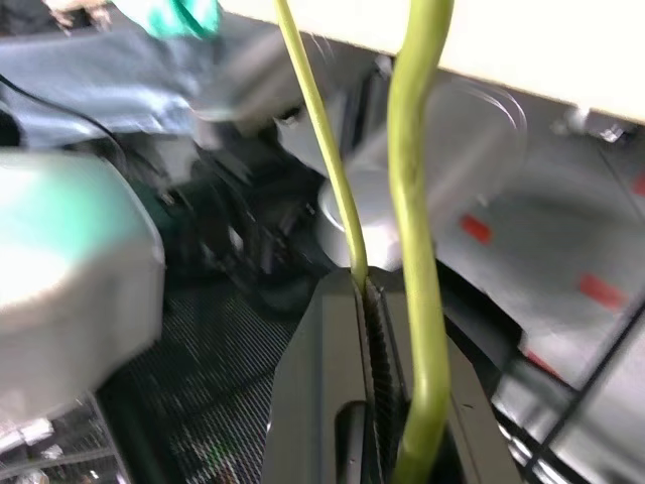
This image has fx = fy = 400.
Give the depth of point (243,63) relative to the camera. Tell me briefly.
Relative to the camera, point (243,63) sits at a depth of 44.7 centimeters.

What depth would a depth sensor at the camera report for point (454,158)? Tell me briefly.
The estimated depth of point (454,158) from the camera is 29.7 centimeters.

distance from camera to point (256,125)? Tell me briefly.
The camera is separated from point (256,125) by 43.1 centimeters.

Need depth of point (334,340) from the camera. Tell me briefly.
The z-distance from the camera to point (334,340) is 6.8 centimeters.

